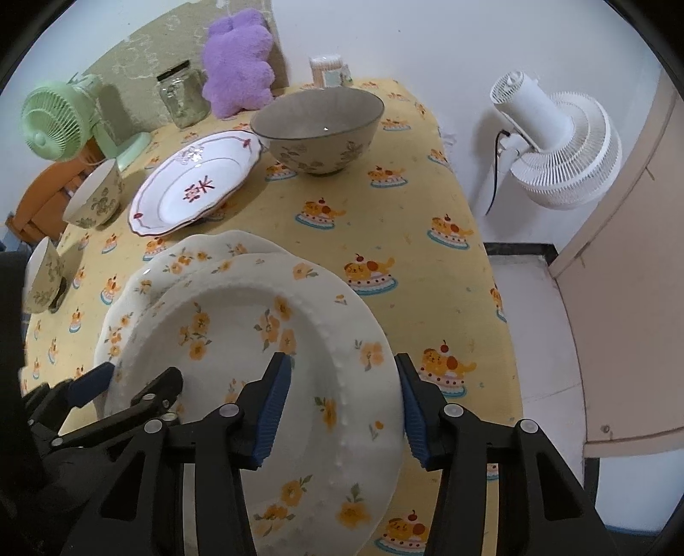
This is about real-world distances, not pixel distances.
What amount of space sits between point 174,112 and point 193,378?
0.50 m

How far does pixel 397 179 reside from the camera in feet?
0.79

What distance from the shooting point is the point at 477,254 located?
196mm

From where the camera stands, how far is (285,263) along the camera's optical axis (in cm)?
14.9

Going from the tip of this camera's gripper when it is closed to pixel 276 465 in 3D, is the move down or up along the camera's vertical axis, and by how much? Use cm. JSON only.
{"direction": "down", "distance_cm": 6.0}

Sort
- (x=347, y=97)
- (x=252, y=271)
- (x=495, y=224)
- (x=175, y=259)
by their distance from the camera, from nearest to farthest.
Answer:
(x=252, y=271), (x=175, y=259), (x=347, y=97), (x=495, y=224)

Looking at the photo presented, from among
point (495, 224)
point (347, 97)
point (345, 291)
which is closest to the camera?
point (345, 291)

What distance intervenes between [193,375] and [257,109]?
433 millimetres

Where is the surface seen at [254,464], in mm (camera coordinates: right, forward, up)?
(-25, 62, -50)

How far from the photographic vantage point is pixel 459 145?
0.54m

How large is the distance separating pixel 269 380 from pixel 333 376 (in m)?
0.03

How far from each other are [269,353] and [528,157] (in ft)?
1.84

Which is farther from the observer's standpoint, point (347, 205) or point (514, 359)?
point (347, 205)

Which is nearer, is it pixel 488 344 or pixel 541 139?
pixel 488 344

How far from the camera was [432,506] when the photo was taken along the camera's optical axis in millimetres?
118

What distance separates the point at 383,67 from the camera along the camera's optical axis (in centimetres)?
37.8

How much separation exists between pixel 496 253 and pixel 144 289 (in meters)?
1.19

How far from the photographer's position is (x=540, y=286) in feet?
3.02

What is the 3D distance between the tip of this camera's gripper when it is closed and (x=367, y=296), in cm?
7.0

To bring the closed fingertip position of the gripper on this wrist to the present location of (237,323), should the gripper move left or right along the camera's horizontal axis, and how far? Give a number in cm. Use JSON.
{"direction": "left", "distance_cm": 6.5}

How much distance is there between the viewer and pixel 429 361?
16.3cm

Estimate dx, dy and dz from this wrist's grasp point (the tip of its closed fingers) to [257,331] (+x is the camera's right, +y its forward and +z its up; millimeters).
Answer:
(-51, 24, 13)

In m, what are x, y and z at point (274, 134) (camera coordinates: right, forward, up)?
(-0.066, 0.226, 0.161)

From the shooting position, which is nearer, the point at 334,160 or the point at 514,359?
the point at 514,359

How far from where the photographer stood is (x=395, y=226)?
214 mm

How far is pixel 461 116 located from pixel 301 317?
0.62 m

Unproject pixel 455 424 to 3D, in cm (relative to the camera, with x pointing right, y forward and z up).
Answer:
(3.5, 6.7, -4.0)
